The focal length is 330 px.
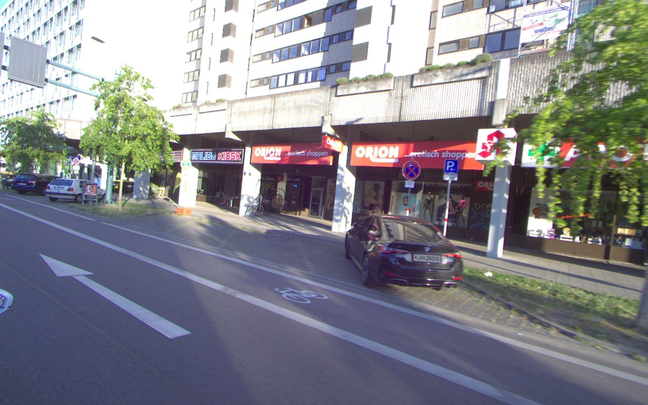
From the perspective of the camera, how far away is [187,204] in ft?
83.5

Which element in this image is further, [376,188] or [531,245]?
[376,188]

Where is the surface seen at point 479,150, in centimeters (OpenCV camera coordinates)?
(517, -197, 1120)

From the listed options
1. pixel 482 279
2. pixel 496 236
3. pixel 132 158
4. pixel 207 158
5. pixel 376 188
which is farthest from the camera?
pixel 207 158

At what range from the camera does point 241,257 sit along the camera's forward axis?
29.5 ft

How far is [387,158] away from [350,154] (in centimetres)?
237

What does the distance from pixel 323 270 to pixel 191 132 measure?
57.6 feet

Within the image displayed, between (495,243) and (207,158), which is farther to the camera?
(207,158)

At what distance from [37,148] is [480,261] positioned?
3157cm

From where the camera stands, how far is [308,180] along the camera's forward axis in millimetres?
25717

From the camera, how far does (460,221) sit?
64.1 feet

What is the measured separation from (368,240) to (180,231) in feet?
28.5

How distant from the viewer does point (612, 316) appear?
21.6 feet

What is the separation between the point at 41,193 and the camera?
2358cm

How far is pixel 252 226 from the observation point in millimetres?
16003

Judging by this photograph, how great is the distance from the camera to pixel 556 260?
1364 centimetres

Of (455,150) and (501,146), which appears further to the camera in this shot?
(455,150)

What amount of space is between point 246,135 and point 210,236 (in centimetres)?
984

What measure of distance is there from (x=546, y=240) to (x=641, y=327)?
11.9 meters

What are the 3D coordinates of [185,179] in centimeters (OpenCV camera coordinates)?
(-1056, -231, 2513)

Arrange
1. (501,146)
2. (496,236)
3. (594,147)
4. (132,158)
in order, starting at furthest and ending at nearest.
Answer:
(132,158) > (496,236) > (501,146) > (594,147)

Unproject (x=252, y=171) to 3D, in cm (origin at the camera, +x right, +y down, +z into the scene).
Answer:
(-460, -247, 2114)

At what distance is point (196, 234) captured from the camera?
40.9ft
